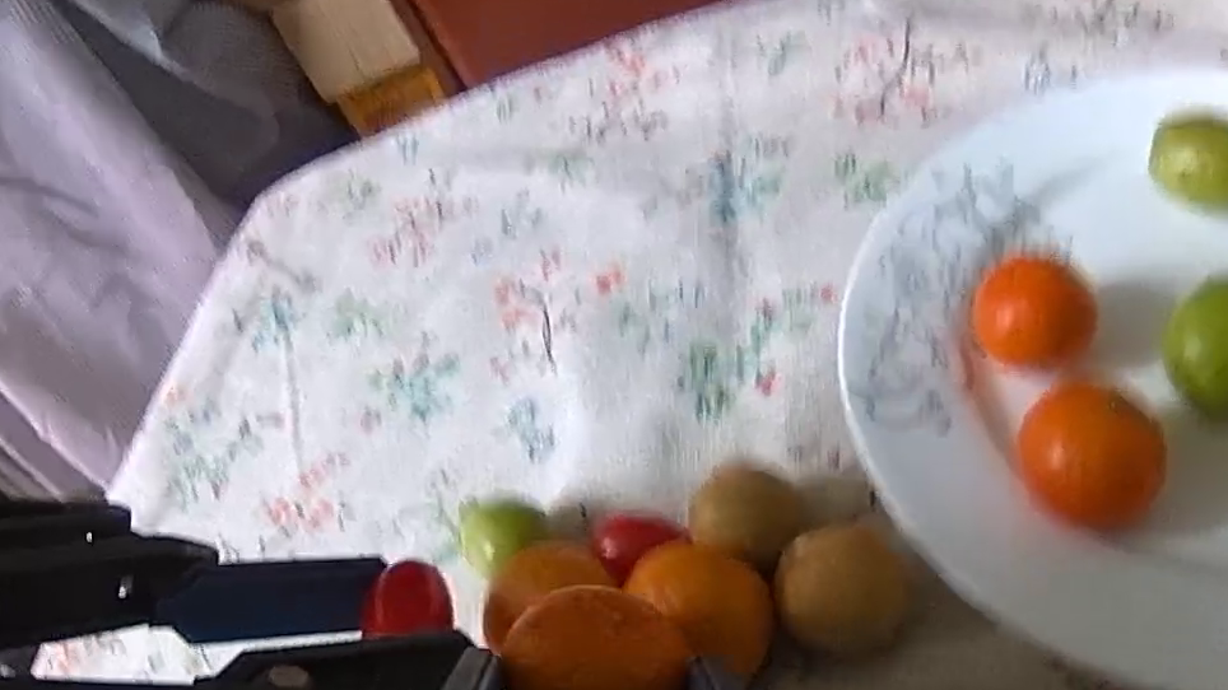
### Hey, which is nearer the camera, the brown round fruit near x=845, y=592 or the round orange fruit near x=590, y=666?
It looks like the round orange fruit is nearer.

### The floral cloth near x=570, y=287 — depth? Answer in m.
About 0.317 meters.

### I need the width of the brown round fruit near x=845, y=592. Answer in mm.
It's about 28 millimeters across.

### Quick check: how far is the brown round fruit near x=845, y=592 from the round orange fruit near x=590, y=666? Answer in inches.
My estimate is 2.7 inches.

